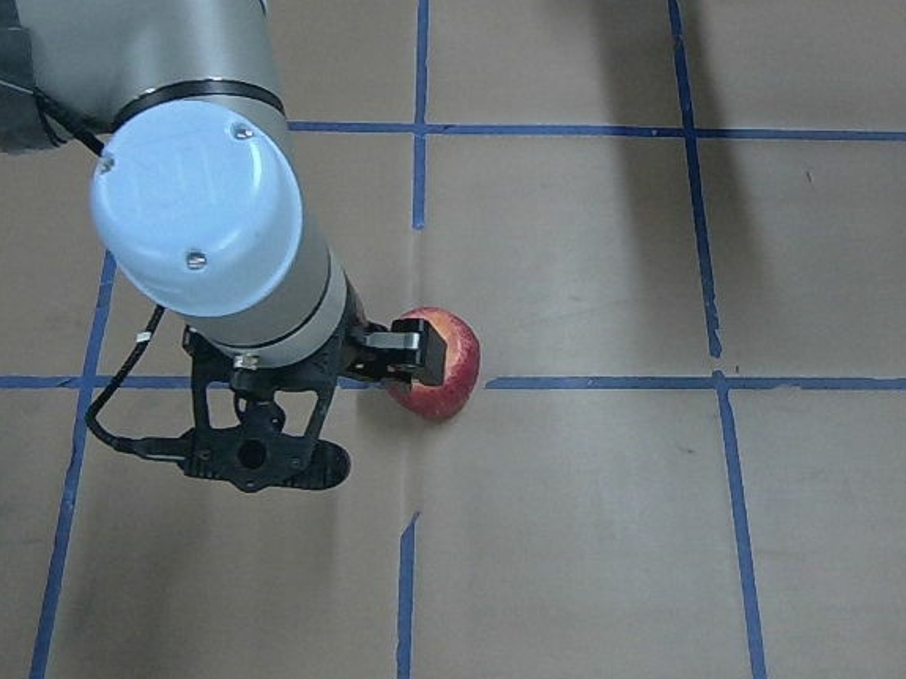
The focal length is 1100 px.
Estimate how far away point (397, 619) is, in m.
0.768
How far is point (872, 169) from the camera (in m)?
0.976
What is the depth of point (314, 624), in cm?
76.3
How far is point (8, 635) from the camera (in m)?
0.746
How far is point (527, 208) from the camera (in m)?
0.939
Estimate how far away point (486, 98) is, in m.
0.992
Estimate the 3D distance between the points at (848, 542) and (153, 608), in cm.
49.9
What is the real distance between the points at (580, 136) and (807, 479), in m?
0.349
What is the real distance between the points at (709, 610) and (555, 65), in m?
0.491
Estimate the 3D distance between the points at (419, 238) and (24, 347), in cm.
32.0
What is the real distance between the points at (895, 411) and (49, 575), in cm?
64.1
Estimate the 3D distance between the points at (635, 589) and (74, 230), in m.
0.531
